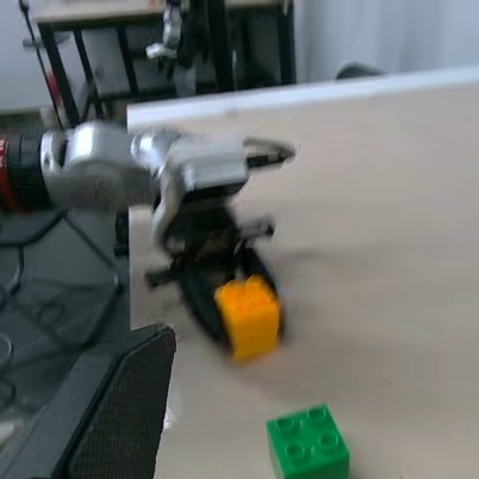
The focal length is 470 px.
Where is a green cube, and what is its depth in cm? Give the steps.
Location: (309, 459)
Edge pixels: (274, 470), (347, 447)
Size in the image = sqrt((347 - 274)**2 + (470 - 447)**2) = 77 px
Real size ~ 3.5 cm
Depth = focal length * real size / size in the image = 470 * 3.5 / 77 = 21.4 cm
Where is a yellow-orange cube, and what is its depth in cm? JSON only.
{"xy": [248, 317], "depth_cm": 28.8}
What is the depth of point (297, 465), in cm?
20.7
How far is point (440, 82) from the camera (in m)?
0.82
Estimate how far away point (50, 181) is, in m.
0.33
